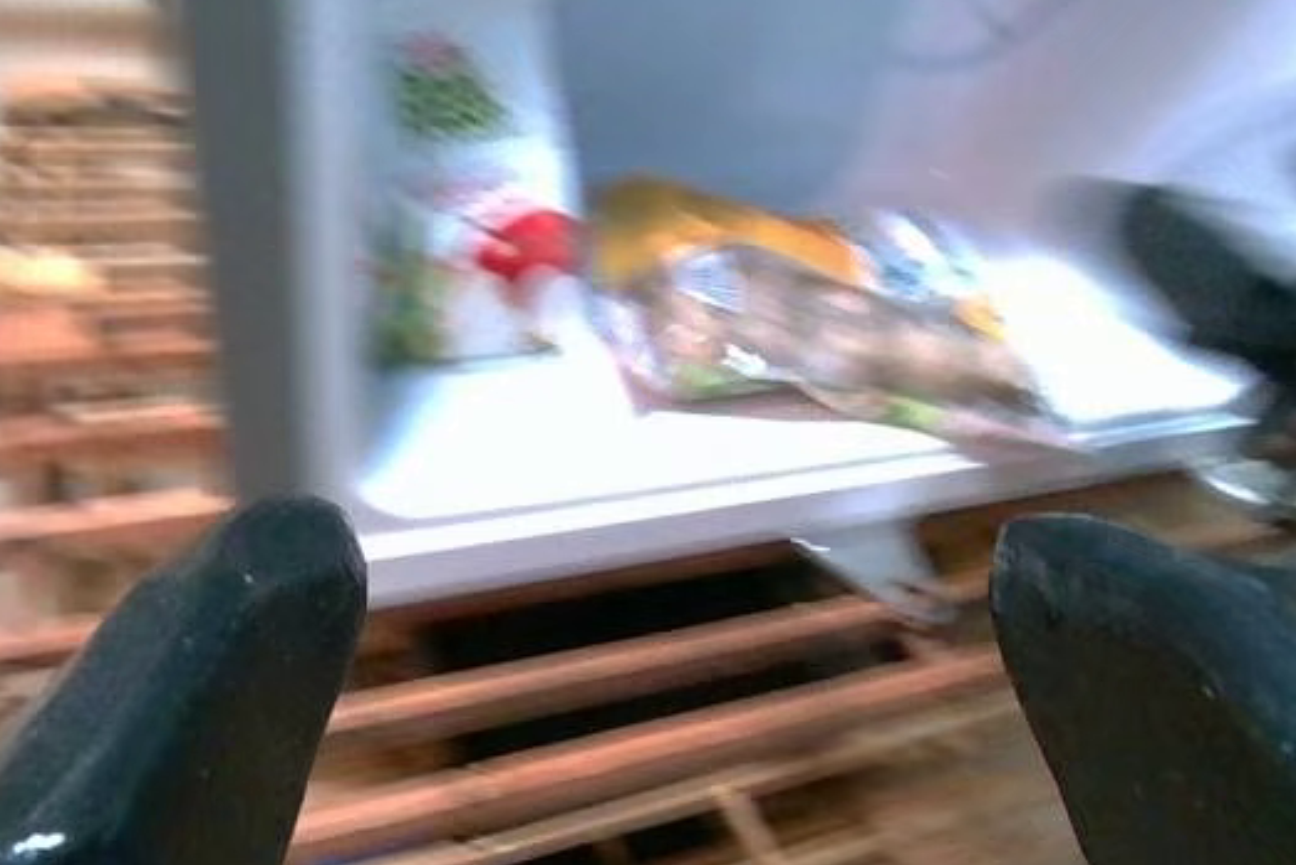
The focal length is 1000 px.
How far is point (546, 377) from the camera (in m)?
0.333
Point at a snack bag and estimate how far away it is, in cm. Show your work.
Pixel: (474, 147)
Edges: (381, 162), (567, 164)
Size in the image = √((567 − 381)² + (164 − 162)²) = 186 px
Physical size ≈ 5.9 cm
Distance from the camera = focal length × physical size ÷ size in the image = 1000 × 5.9 ÷ 186 = 31.7 cm
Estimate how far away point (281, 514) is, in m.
0.087
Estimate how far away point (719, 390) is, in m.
0.329
